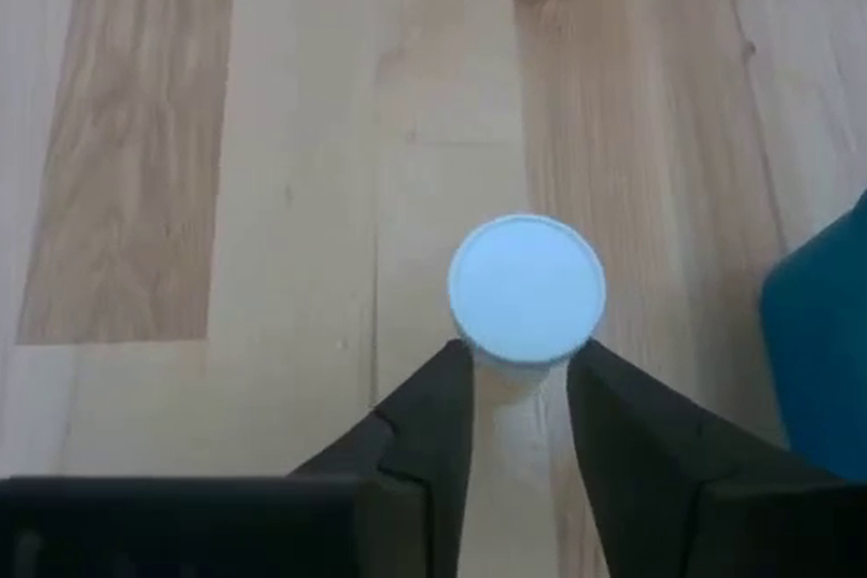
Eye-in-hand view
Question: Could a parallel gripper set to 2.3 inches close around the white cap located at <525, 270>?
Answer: yes

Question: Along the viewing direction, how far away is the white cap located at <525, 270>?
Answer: roughly 0.097 meters

